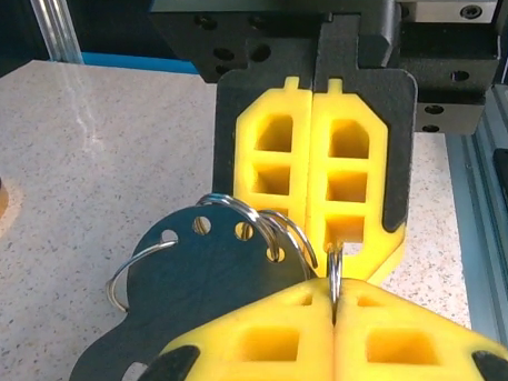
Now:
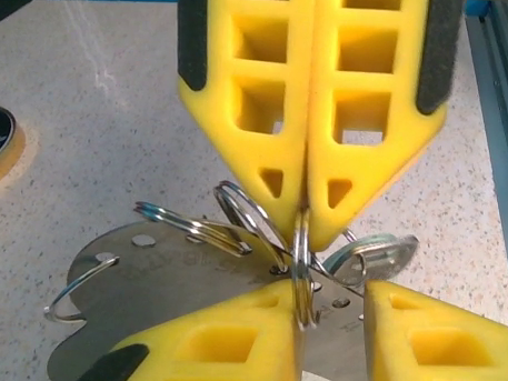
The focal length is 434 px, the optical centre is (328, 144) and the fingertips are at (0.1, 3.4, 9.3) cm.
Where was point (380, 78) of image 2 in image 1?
[356, 206]
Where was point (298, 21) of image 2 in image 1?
[297, 166]
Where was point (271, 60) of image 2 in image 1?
[278, 193]
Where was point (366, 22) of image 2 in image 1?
[345, 167]
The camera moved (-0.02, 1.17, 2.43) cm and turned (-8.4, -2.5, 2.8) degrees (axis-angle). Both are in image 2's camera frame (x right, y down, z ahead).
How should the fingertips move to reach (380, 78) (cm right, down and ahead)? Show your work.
In image 1: (356, 206)
Lens distortion: small
Corrected for the turn = (356, 206) rotated by (8.4, 2.5, -2.8) degrees = (376, 140)
Parallax in y = 140 - 78 = 62 px
Pixels from centre = 140 - 144 = -4 px
Depth = (focal length · move down - pixels from centre · move ahead) / parallax = (434 · 1.17 - (-4) · 2.43) / 62 = (507.78 - (-9.72)) / 62 = 517.5 / 62 = 8.3 cm
Right of the camera = (x - centre x) · depth / focal length = (380 - 328) · 8.3 / 434 = 1.0 cm
Down from the camera = (y - centre y) · depth / focal length = (78 - 144) · 8.3 / 434 = -1.3 cm
From the fingertips = (right, down, depth) - fingertips = (1.0, -1.3, 8.3) - (0.1, 3.4, 9.3) = (0.9, -4.7, -1.0) cm
Between the fingers? no
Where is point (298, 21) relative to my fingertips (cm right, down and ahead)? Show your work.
In image 1: (297, 166)
Lens distortion: small
Corrected for the turn = (297, 166) rotated by (8.4, 2.5, -2.8) degrees = (315, 103)
Parallax in y = 103 - 21 = 82 px
Pixels from centre = 103 - 144 = -41 px
Depth = (focal length · move down - pixels from centre · move ahead) / parallax = (434 · 1.17 - (-41) · 2.43) / 82 = (507.78 - (-99.63)) / 82 = 607.41 / 82 = 7.4 cm
Right of the camera = (x - centre x) · depth / focal length = (298 - 328) · 7.4 / 434 = -0.5 cm
Down from the camera = (y - centre y) · depth / focal length = (21 - 144) · 7.4 / 434 = -2.1 cm
From the fingertips = (right, down, depth) - fingertips = (-0.5, -2.1, 7.4) - (0.1, 3.4, 9.3) = (-0.6, -5.5, -1.9) cm
Between the fingers? no
